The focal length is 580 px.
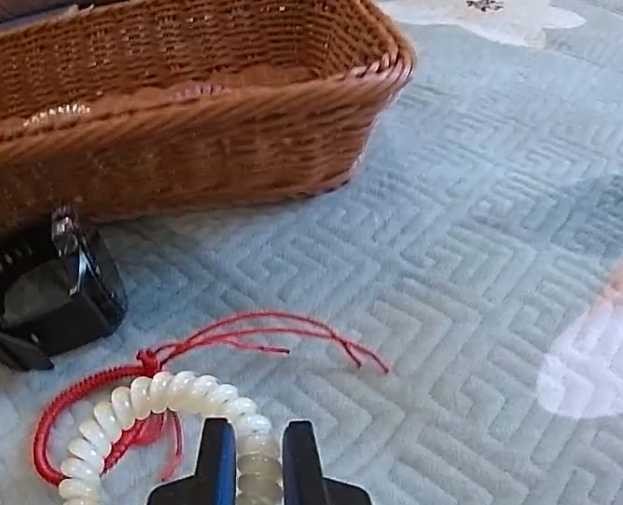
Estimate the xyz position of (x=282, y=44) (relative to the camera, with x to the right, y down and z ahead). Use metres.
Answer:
(-0.017, -0.132, 0.347)

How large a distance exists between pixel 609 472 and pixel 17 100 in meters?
0.39

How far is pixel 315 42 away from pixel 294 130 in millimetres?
151

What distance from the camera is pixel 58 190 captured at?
22.1 centimetres

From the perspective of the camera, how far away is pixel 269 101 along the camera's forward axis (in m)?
0.20

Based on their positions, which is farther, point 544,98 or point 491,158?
point 544,98

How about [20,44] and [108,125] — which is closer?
[108,125]

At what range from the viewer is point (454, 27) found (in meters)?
0.43

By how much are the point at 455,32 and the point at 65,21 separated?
0.936ft

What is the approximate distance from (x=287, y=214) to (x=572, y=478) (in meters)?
0.16

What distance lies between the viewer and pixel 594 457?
0.503ft

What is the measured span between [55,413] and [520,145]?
25.2 cm

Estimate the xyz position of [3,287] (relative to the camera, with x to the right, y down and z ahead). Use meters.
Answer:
(-0.128, 0.013, 0.215)

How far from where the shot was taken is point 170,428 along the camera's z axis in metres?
0.17

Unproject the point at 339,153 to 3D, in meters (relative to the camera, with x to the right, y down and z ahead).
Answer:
(0.012, -0.041, 0.235)

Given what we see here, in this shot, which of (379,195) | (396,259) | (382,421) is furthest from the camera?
(379,195)

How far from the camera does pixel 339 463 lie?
16.1 cm

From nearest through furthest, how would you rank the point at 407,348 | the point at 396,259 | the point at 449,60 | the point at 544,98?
the point at 407,348 < the point at 396,259 < the point at 544,98 < the point at 449,60

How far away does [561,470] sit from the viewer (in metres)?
0.15

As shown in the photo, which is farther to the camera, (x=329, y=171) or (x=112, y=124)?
(x=329, y=171)

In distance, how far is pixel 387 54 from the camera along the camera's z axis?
21.6 cm

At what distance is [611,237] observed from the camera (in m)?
0.23

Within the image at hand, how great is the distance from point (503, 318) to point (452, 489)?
0.07 metres
